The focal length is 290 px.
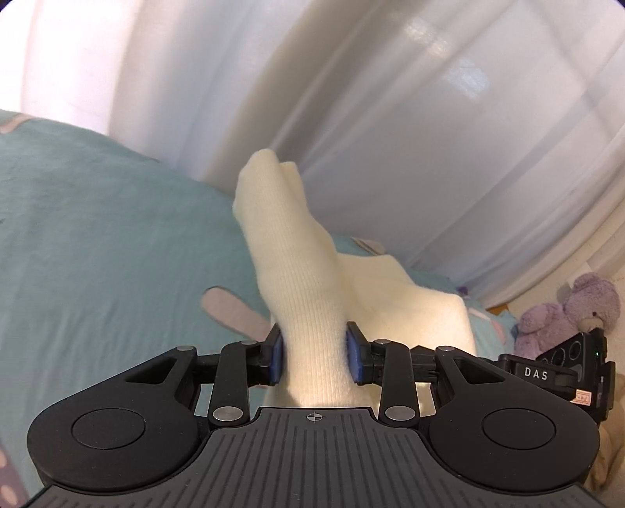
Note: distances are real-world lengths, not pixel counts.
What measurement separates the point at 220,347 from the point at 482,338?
469 millimetres

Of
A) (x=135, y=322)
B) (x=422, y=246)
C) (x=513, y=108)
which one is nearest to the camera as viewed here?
(x=135, y=322)

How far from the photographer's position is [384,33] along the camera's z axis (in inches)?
11.35

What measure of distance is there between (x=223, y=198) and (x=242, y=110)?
0.12 metres

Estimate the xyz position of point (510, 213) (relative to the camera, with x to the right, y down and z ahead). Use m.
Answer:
(0.430, -0.102, 0.536)

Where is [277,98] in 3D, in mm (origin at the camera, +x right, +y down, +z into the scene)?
(-46, -199, 321)

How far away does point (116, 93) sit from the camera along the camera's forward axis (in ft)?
1.00

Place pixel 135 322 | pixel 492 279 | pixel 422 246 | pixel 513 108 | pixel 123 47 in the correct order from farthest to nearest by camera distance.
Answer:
pixel 492 279, pixel 422 246, pixel 513 108, pixel 123 47, pixel 135 322

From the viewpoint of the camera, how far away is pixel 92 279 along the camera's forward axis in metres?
0.21

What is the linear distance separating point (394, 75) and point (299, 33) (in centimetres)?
15.6

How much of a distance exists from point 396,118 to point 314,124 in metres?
0.13

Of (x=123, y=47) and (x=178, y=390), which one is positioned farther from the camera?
(x=123, y=47)

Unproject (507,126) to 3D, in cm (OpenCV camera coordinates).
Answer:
(33.7, -23.4, 39.3)

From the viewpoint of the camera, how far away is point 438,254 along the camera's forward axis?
64.9 cm

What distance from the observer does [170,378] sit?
7.2cm

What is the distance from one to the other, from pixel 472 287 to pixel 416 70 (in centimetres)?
62.5

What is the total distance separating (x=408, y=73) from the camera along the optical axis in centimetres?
33.8

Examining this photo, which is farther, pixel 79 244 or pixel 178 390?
pixel 79 244

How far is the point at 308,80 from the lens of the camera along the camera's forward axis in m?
0.31

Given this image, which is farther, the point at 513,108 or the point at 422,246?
the point at 422,246

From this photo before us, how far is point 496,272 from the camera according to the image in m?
0.71

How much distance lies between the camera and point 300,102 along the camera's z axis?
33.7cm

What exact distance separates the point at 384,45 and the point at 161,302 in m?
0.40
